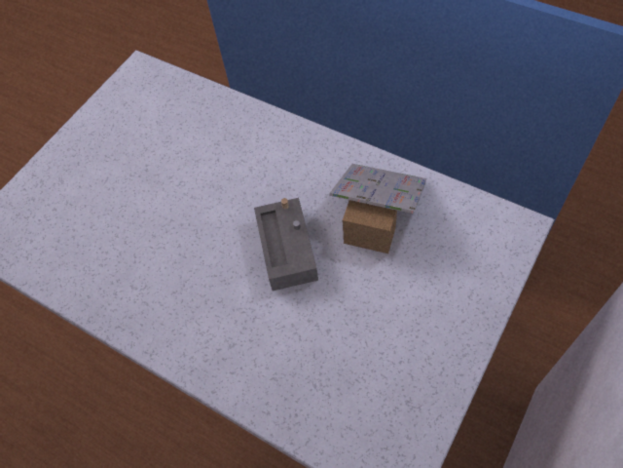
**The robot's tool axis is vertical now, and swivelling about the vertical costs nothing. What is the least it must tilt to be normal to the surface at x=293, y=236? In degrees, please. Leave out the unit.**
0

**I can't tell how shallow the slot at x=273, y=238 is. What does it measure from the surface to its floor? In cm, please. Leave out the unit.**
0.8

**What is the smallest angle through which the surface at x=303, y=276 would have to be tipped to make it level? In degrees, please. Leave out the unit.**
89

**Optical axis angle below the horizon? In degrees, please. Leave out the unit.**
59

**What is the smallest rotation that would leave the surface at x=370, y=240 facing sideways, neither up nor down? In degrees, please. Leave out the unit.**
0

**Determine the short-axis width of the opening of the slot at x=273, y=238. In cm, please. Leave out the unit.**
2.6

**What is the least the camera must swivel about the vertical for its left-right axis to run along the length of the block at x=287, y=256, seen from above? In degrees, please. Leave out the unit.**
78

